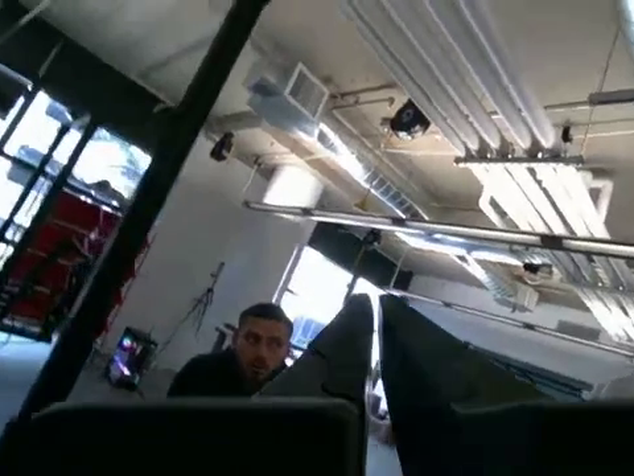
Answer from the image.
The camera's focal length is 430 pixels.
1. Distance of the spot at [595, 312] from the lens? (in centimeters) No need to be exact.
Around 376 cm
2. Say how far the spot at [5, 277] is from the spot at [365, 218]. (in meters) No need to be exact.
Around 2.27 m
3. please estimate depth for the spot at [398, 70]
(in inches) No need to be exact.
Around 78 in
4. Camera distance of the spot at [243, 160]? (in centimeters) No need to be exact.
Around 506 cm
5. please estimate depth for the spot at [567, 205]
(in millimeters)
Around 2510 mm
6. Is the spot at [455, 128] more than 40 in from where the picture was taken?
Yes
